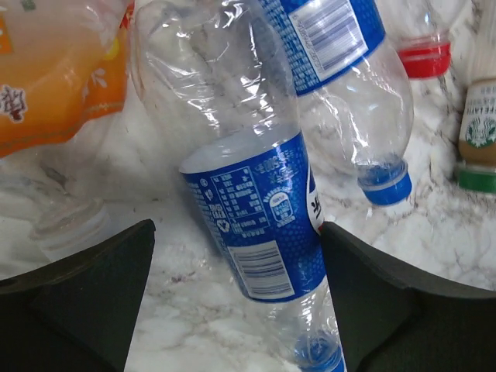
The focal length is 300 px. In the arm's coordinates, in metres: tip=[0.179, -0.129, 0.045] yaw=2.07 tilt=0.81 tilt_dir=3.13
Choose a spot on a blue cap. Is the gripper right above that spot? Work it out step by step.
Blue cap: at (386, 185)
Going straight down, the gripper lands at: (236, 228)
Gap right in the image ≈ 0.101 m
Gap up in the image ≈ 0.013 m
Image right, in the arm's axes = (cos(yaw), sin(yaw)) = (cos(2.07), sin(2.07)) = (-0.479, 0.878)
Image up, in the arm's axes = (-sin(yaw), cos(yaw)) = (-0.878, -0.479)
Move = gap right × image right + gap up × image up = 0.101 × (-0.479, 0.878) + 0.013 × (-0.878, -0.479) = (-0.060, 0.082) m
New position = tip + move = (0.179, -0.129) + (-0.060, 0.082) = (0.119, -0.047) m
Distance to move = √((-0.060)² + 0.082²) = 0.102 m
Lined up (within 0.02 m)? 0.102 ≥ 0.02, so no
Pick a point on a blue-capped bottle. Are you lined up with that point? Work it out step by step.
Blue-capped bottle: at (352, 84)
Going straight down, the gripper lands at: (236, 228)
Gap right in the image ≈ 0.053 m
Gap up in the image ≈ 0.069 m
Image right, in the arm's axes = (cos(yaw), sin(yaw)) = (cos(2.07), sin(2.07)) = (-0.479, 0.878)
Image up, in the arm's axes = (-sin(yaw), cos(yaw)) = (-0.878, -0.479)
Move = gap right × image right + gap up × image up = 0.053 × (-0.479, 0.878) + 0.069 × (-0.878, -0.479) = (-0.086, 0.013) m
New position = tip + move = (0.179, -0.129) + (-0.086, 0.013) = (0.093, -0.116) m
Distance to move = √((-0.086)² + 0.013²) = 0.087 m
Lined up (within 0.02 m)? 0.087 ≥ 0.02, so no
